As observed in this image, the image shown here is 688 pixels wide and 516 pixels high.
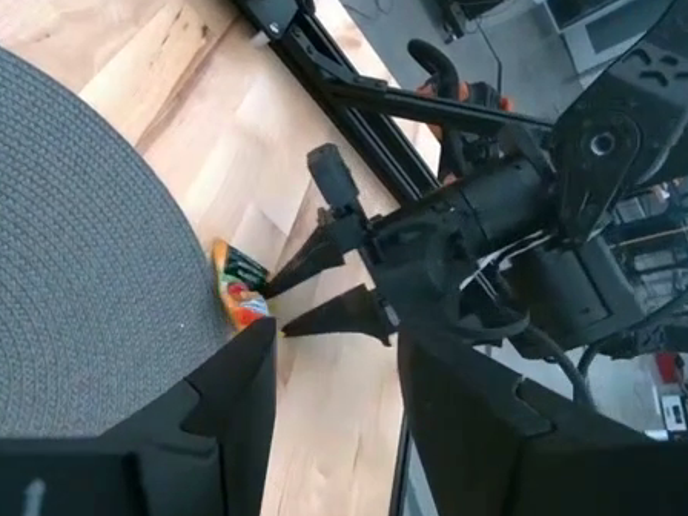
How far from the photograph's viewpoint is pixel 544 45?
17.277 feet

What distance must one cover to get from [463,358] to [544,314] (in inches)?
10.33

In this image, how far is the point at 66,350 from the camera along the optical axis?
243 millimetres

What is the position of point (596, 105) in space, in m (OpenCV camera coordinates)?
(0.139, -0.085, 0.289)

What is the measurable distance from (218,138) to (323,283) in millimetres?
149

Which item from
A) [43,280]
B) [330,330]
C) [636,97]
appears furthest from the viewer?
[330,330]

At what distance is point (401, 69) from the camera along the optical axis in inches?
114.92

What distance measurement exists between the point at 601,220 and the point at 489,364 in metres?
0.253

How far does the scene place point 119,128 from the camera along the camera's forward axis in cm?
30.6

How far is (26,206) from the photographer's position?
245 millimetres

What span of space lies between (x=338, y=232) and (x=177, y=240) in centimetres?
10.6

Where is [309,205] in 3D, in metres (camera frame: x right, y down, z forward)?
(-0.032, -0.048, 0.447)

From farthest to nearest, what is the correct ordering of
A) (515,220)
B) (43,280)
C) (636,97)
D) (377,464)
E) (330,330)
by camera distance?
1. (377,464)
2. (330,330)
3. (515,220)
4. (636,97)
5. (43,280)

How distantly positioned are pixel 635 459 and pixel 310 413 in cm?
35.2

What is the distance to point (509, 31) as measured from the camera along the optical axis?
15.163 ft

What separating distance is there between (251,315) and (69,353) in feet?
0.391

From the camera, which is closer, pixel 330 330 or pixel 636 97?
pixel 636 97

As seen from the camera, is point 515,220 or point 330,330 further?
point 330,330

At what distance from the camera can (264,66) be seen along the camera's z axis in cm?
44.9

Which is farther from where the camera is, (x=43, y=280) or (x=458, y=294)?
(x=458, y=294)

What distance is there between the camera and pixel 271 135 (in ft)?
1.405

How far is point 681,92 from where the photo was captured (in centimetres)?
27.5

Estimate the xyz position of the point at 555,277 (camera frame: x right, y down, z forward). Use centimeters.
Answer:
(12.8, 1.2, 31.8)
